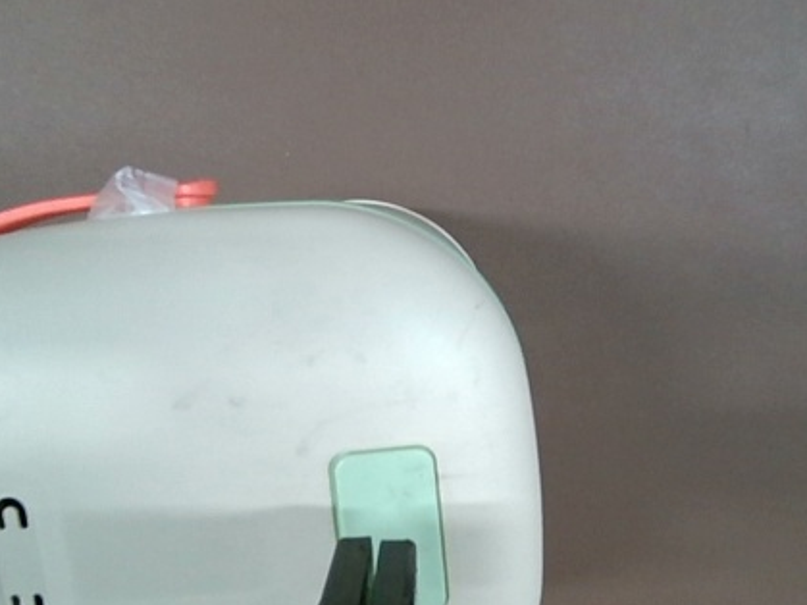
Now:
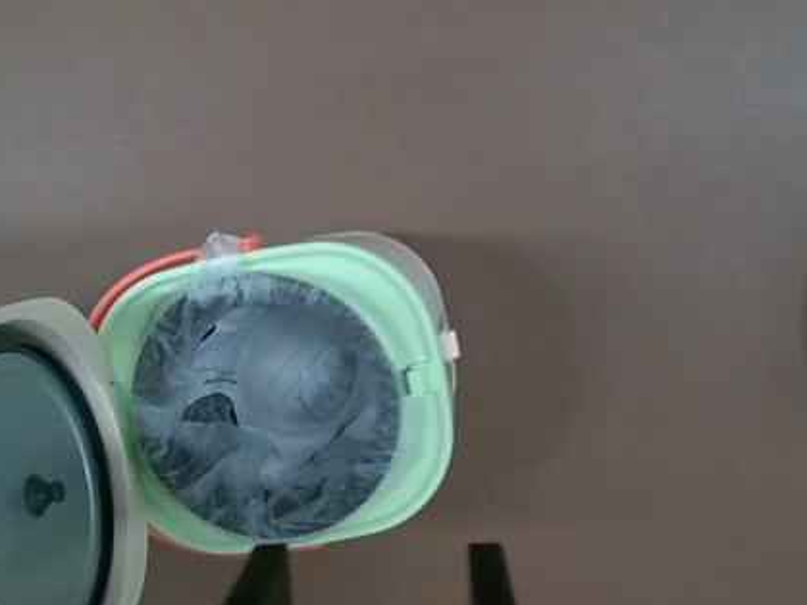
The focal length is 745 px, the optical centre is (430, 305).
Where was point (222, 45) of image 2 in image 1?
out of view
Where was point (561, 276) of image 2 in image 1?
[664, 295]
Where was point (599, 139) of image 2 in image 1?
[746, 97]
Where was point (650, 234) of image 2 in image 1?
[800, 245]
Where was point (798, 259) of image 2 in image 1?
out of view
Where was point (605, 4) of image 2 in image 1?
out of view
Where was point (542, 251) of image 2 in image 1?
[640, 256]
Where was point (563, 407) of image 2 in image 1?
[644, 486]
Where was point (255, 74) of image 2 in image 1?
out of view
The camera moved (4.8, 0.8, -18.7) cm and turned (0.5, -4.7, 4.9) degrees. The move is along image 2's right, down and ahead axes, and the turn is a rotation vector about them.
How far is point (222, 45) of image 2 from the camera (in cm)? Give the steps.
In image 1: out of view, so can't triangulate
Depth ≈ 53.4 cm
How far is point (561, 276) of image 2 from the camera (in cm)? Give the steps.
In image 1: (664, 295)
Lens distortion: small
Corrected for the turn = (664, 295) rotated by (-0.5, 4.7, -4.9) degrees = (731, 278)
Disparity in x = 731 − 561 = 170 px
Pixels from centre = 731 − 430 = 301 px
Depth = (focal length × move right − pixels from centre × move ahead) / disparity = (745 × 4.8 − 301 × (-18.7)) / 170 = (3576 − (-5628.7)) / 170 = 9204.7 / 170 = 54.1 cm
